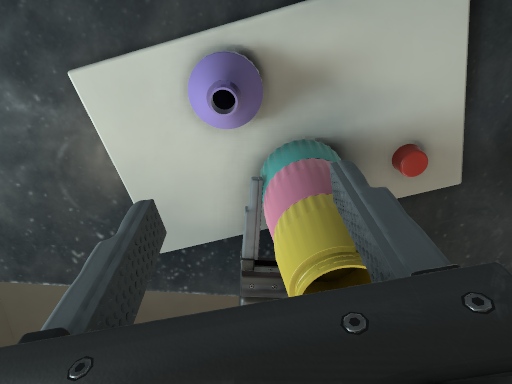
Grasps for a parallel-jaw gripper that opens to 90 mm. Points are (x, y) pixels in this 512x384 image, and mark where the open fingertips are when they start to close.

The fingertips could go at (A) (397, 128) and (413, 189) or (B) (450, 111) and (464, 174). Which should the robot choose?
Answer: A

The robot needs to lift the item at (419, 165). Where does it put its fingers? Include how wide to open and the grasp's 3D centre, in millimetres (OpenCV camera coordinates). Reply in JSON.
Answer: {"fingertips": [[388, 177], [428, 139]], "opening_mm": 49, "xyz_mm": [146, -31, 314]}

